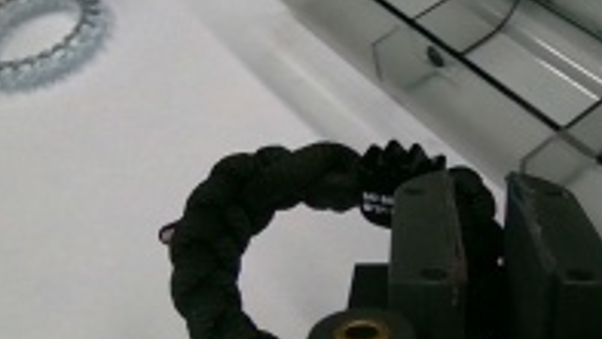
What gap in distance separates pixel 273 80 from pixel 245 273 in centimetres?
7.3

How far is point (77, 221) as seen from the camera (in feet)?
0.682

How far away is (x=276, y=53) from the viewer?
9.29 inches

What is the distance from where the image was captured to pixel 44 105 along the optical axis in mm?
245

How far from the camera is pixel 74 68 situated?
0.832 feet

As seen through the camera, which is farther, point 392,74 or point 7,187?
point 7,187

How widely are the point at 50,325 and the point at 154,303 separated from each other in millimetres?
28

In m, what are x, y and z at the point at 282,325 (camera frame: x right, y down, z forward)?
(-0.004, 0.040, 0.170)

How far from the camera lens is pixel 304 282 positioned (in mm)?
176

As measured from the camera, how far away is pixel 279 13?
9.82 inches

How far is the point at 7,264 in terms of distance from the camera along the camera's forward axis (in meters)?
0.204

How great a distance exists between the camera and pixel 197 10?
0.260 m

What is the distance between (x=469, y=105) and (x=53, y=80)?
0.156m

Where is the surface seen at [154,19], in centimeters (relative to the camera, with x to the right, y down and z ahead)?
(-5.2, -5.5, 26.2)

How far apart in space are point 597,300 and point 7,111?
224mm

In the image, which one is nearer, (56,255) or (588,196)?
(588,196)

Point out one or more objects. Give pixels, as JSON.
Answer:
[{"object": "black braided hair tie", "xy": [224, 248]}]

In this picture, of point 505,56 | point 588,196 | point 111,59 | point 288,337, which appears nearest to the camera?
point 588,196
